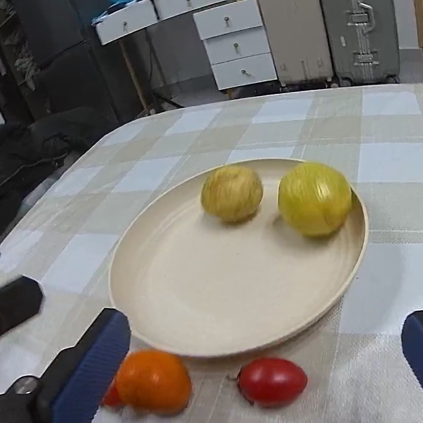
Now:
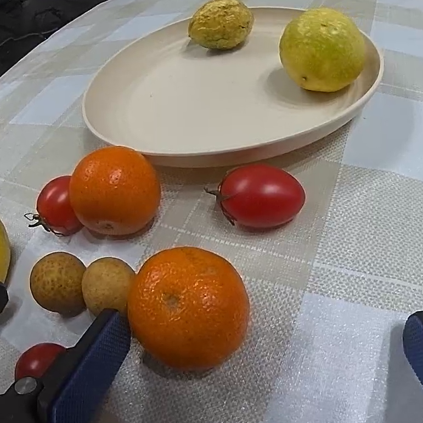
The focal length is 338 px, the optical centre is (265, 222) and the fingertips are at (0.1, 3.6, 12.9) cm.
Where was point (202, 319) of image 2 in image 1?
out of view
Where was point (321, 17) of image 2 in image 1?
[312, 175]
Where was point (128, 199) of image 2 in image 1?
[167, 394]
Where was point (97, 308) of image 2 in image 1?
out of view
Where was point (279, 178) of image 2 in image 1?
[286, 367]
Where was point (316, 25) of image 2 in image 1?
[308, 187]
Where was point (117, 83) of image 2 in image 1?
[136, 257]
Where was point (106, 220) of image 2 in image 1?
[152, 408]
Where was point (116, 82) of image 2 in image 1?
[135, 257]
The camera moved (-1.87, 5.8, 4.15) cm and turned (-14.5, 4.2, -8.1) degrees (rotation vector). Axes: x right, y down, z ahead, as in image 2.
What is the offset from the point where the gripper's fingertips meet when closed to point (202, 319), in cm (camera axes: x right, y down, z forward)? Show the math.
Match in image 1: out of view, so can't triangulate
Depth ~ 10.4 cm
Right of the camera = (x - centre x) * depth / focal length = (202 - 265) * 10.4 / 338 = -1.9 cm
Down from the camera = (y - centre y) * depth / focal length = (319 - 222) * 10.4 / 338 = 3.0 cm
From the fingertips = (right, down, depth) - fingertips = (-1.9, 3.0, 10.4) - (0.1, 3.6, 12.9) = (-2.0, -0.6, -2.5) cm
Is that point where the fingertips would close? maybe
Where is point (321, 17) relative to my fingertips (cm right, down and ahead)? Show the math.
Match in image 1: (312, 175)
Lens distortion: too large to triangulate
Depth ~ 19.4 cm
Right of the camera ~ 3.8 cm
Down from the camera ~ -13.8 cm
From the fingertips = (right, down, depth) - fingertips = (3.8, -13.8, 19.4) - (0.1, 3.6, 12.9) = (3.7, -17.4, 6.5) cm
Is that point where the fingertips would close? no
